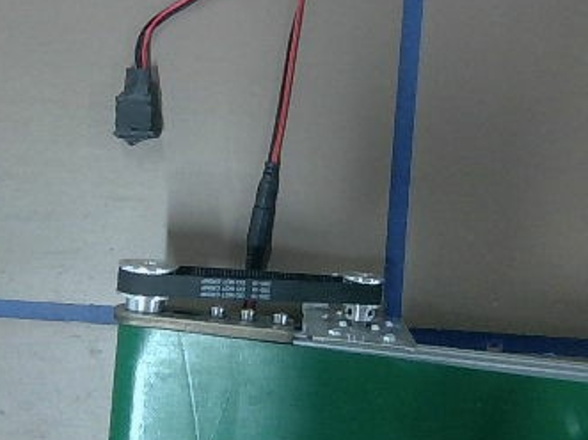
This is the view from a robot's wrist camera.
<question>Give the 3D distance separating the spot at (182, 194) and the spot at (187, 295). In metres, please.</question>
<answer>0.079 m</answer>
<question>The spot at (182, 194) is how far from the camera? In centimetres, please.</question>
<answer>43.1 cm</answer>
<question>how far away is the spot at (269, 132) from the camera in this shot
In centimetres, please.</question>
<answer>42.7 cm</answer>
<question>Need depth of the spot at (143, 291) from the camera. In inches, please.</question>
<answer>14.3 in</answer>
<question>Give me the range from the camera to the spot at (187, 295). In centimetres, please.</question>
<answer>36.9 cm</answer>
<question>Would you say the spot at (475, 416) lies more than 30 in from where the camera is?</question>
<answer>No</answer>
